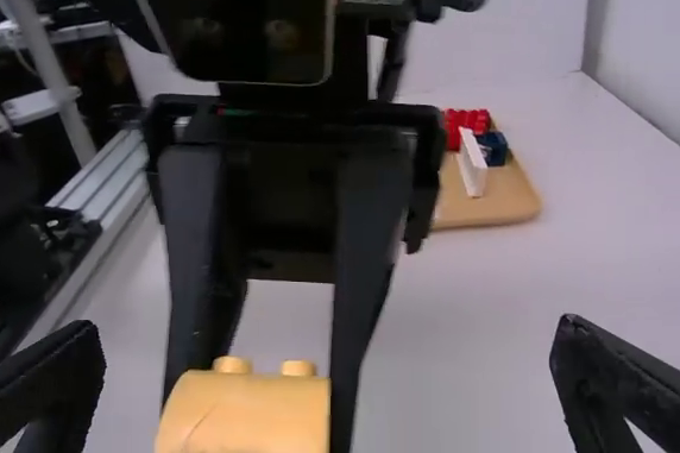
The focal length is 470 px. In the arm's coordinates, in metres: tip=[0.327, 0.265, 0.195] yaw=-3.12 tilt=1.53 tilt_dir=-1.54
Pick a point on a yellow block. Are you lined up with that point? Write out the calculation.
Yellow block: pixel (224, 410)
Going straight down, the gripper lands at: (337, 400)
Offset right in the image ≈ -0.020 m
Offset up in the image ≈ -0.012 m
Image right, in the arm's axes = (cos(yaw), sin(yaw)) = (cos(-3.12), sin(-3.12)) = (-1.000, -0.022)
Image up, in the arm's axes = (-sin(yaw), cos(yaw)) = (0.022, -1.000)
Move = offset right × image right + offset up × image up = -0.020 × (-1.000, -0.022) + (-0.012) × (0.022, -1.000) = (0.020, 0.012) m
Goal = tip + move = (0.327, 0.265) + (0.020, 0.012) = (0.347, 0.277) m
Length of the move = √(0.020² + 0.012²) = 0.023 m
Lined up (within 0.02 m)? 0.023 ≥ 0.02, so no
